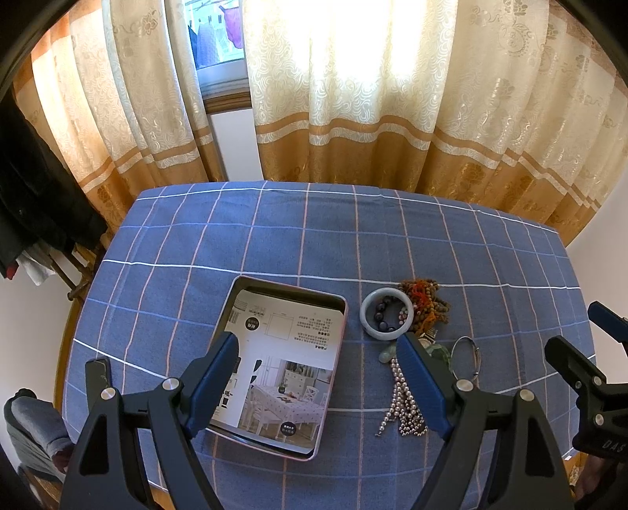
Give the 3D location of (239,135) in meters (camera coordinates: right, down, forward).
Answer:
(-0.274, -0.483, 0.736)

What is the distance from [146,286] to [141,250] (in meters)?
0.090

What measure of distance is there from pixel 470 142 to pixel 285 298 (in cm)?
76.5

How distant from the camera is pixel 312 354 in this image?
0.974 ft

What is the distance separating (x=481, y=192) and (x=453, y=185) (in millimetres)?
113

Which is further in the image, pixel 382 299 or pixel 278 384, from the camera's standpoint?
pixel 382 299

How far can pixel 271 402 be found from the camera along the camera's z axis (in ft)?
0.863

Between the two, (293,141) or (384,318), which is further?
(293,141)

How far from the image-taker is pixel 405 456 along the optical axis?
0.723 ft

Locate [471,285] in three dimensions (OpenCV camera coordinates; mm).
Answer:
(262, 27, 345)

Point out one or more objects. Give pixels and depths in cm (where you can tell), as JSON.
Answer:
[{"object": "pale bangle", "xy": [387, 318]}, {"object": "open pink tin", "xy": [281, 367], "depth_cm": 28.7}]

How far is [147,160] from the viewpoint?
25.15 inches

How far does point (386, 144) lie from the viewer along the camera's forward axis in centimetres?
72.0

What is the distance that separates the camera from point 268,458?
0.730 feet

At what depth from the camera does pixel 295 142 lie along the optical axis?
722 millimetres

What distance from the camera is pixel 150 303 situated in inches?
12.84

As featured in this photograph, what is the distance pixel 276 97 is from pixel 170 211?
0.432 m
